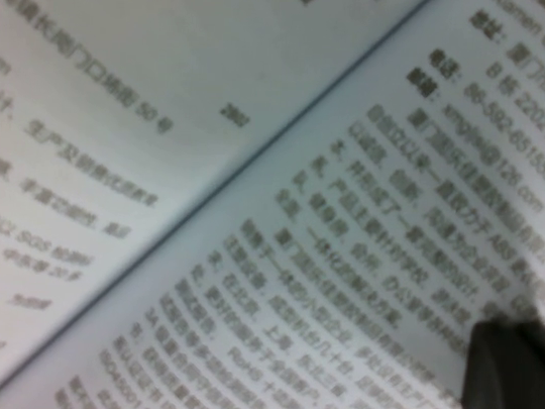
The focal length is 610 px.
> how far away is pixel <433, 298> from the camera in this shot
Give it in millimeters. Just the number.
123
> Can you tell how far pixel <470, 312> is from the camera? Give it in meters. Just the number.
0.122
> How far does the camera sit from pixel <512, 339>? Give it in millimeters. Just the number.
107
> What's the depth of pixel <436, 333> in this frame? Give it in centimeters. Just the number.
12.3
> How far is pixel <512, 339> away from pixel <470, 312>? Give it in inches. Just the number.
0.6
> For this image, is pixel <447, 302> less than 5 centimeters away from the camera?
nope
